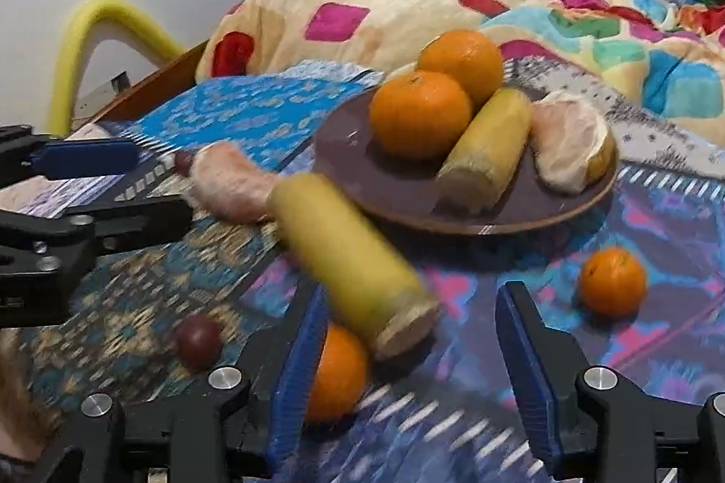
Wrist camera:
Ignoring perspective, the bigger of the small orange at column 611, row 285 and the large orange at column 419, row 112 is the large orange.
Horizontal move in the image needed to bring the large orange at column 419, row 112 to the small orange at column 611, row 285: right.
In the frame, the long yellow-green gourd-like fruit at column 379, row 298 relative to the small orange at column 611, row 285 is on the left.
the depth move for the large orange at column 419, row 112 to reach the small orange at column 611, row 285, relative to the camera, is closer
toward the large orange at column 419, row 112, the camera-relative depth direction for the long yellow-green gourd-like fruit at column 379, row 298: farther
